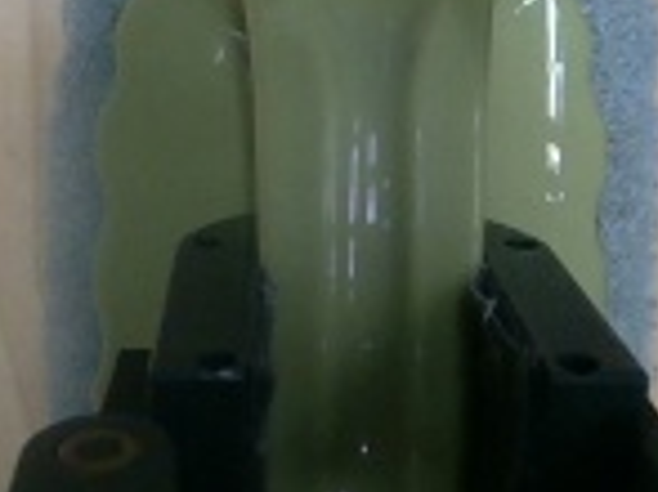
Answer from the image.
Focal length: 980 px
> Of pixel [602, 145] and the oval scrubber located at [364, 38], which is a longer way from the camera?
Pixel [602, 145].
> In terms of depth, which comes first from the camera: pixel [628, 243] or pixel [167, 221]?
Pixel [167, 221].
> Pixel [539, 127] — depth (millimeters)?
108 mm.
> Camera-to-pixel [503, 462] range (millimeters)?
81 mm.
> distance from camera to pixel [369, 105] (millimeters)?
91 mm.
> So how far away from us is pixel [279, 207] in this picture (millimeters)?
90 mm.
> Pixel [503, 462] to the oval scrubber located at [364, 38], how far (millimeters)?
41 mm.
